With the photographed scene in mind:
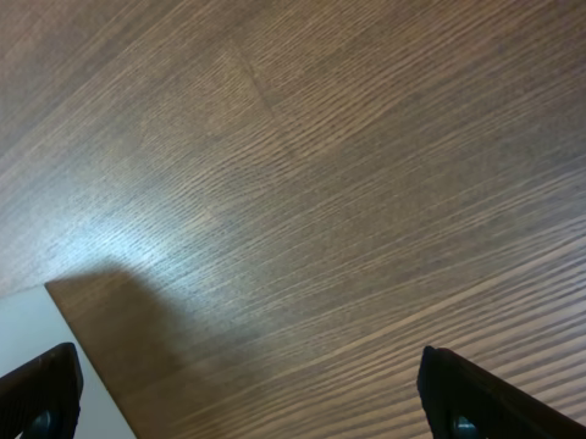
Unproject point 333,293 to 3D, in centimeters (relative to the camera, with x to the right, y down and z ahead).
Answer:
(2.7, 5.0, 27.3)

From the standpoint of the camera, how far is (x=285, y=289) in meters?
0.281

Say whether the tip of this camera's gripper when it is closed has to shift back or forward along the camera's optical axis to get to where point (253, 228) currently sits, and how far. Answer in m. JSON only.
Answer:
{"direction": "forward", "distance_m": 0.186}

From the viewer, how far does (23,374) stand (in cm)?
6.9

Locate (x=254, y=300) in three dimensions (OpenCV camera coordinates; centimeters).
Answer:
(-2.8, 5.9, 28.7)

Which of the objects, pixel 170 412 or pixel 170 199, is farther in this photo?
pixel 170 412

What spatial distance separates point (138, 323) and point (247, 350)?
0.094 meters

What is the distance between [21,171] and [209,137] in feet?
0.592

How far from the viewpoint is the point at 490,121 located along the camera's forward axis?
0.791 feet

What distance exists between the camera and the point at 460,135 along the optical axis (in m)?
0.245

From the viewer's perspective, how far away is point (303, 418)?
0.289 meters

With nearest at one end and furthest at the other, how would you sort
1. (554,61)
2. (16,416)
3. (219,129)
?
(16,416) → (554,61) → (219,129)

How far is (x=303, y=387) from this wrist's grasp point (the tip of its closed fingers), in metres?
0.211

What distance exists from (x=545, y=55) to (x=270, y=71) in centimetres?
16.0

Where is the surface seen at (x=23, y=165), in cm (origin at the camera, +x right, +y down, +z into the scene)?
(-23.2, -4.7, 32.1)

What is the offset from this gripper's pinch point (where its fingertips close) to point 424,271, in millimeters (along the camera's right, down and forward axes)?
(91, -2, 164)

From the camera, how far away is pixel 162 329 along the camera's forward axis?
307 mm

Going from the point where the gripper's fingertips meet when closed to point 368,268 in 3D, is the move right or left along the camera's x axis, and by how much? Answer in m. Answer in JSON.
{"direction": "right", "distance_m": 0.057}

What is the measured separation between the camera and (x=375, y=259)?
0.868 ft

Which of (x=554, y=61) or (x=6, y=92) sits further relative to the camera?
(x=6, y=92)

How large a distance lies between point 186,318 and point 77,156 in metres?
0.158

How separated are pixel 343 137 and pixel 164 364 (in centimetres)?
22.3

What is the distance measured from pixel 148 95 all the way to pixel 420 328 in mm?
252

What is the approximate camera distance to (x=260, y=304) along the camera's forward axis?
0.939 ft

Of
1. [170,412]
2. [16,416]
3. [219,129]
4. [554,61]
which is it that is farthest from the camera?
[170,412]

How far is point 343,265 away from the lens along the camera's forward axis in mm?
270

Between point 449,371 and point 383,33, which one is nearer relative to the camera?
point 449,371
